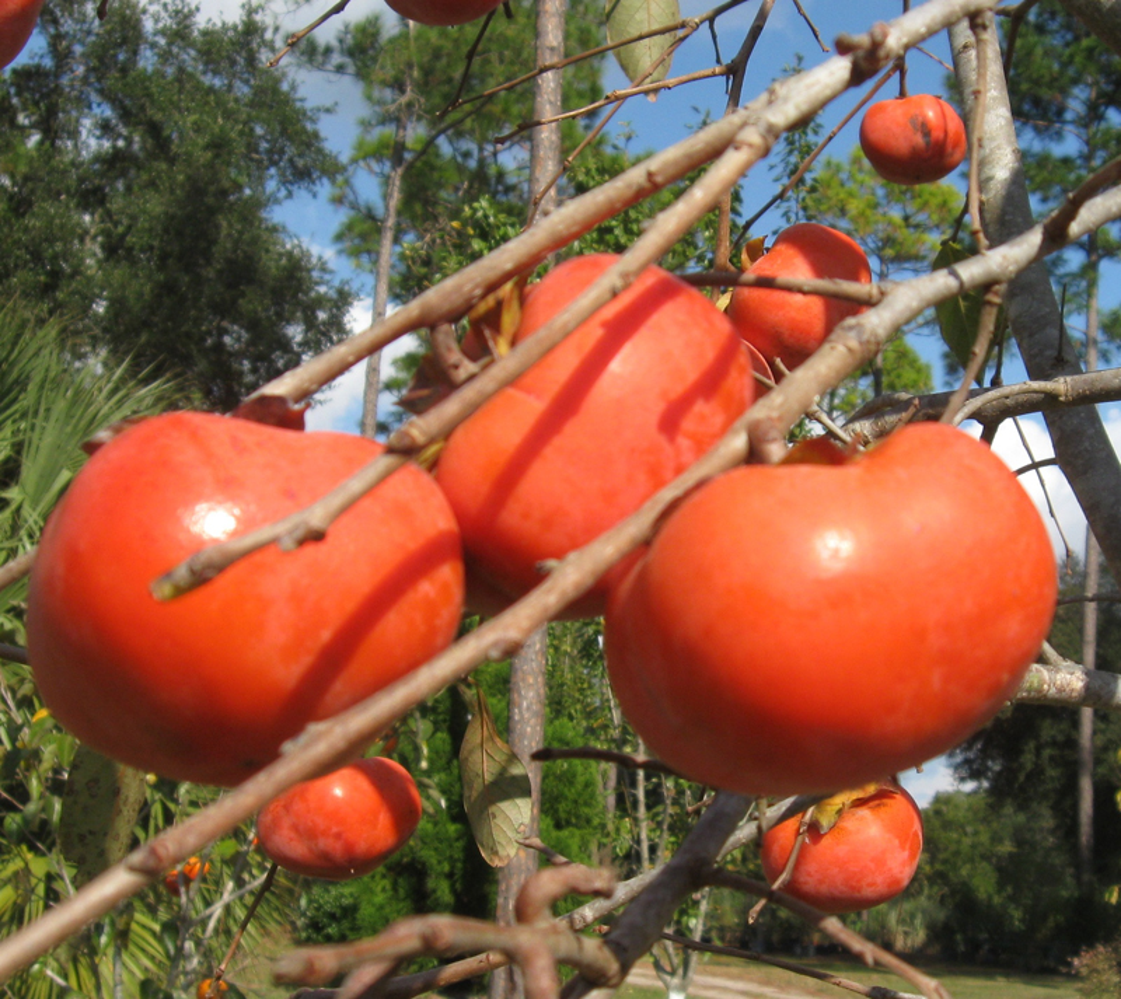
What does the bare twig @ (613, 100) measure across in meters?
0.003m
